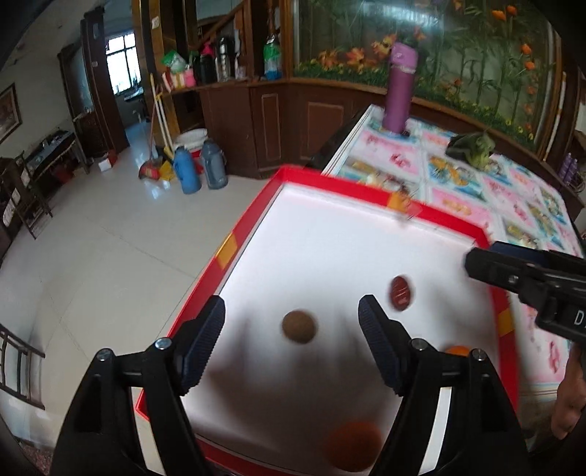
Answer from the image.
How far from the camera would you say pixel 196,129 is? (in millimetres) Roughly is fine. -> ~1655 mm
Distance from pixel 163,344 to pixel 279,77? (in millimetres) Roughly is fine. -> ~1445 mm
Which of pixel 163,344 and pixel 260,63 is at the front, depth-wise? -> pixel 163,344
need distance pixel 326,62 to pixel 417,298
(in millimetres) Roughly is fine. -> ~1371 mm
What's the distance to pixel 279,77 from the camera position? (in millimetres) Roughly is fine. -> ~1088 mm
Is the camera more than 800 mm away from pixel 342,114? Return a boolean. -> true
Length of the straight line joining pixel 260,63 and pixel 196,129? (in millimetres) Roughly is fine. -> ~867 mm
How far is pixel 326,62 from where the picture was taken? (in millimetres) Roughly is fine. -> ~988 mm
